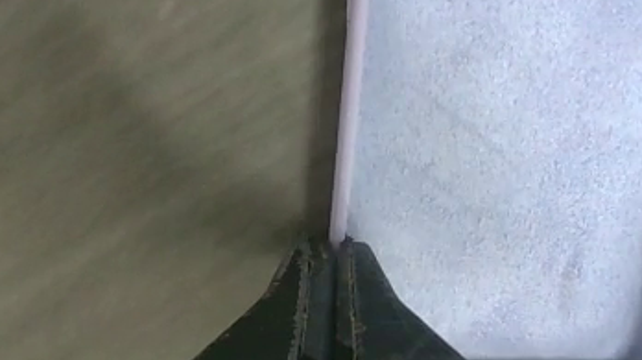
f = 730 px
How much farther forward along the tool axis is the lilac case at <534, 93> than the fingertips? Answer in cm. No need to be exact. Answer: 3 centimeters along the approach axis.
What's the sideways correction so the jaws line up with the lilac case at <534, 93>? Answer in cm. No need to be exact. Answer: Close to 4 centimeters right.
